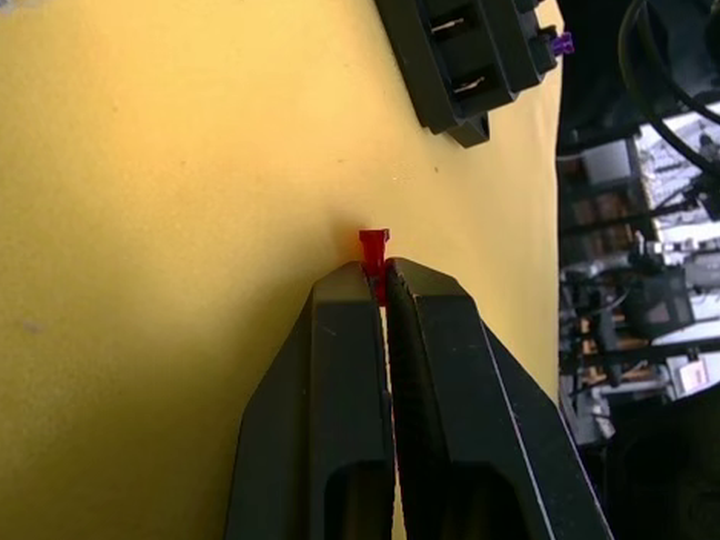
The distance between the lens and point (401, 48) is 14.5 centimeters.
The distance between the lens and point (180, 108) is 7.8 centimeters.
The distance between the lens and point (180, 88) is 7.8 centimeters.
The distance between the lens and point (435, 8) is 14.3 centimeters.
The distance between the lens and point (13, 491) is 5.3 centimeters.
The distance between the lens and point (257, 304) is 8.2 centimeters.
